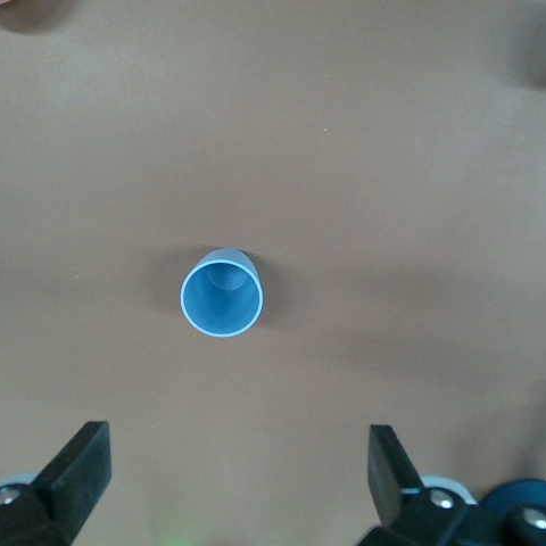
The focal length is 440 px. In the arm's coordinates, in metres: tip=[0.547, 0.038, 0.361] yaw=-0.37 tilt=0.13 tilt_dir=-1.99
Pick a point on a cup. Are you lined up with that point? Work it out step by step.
Cup: pixel (222, 298)
Spot straight below the gripper: (261, 250)
Offset right in the picture ≈ -0.046 m
Offset up in the picture ≈ -0.051 m
Picture right, in the arm's axes = (cos(yaw), sin(yaw)) = (cos(-0.37), sin(-0.37)) = (0.932, -0.362)
Picture up, in the arm's axes = (-sin(yaw), cos(yaw)) = (0.362, 0.932)
Move = offset right × picture right + offset up × picture up = -0.046 × (0.932, -0.362) + (-0.051) × (0.362, 0.932) = (-0.061, -0.031) m
New position = tip + move = (0.547, 0.038) + (-0.061, -0.031) = (0.486, 0.007) m
Length of the move = √((-0.061)² + (-0.031)²) = 0.068 m
Lined up (within 0.02 m)? 0.068 ≥ 0.02, so no
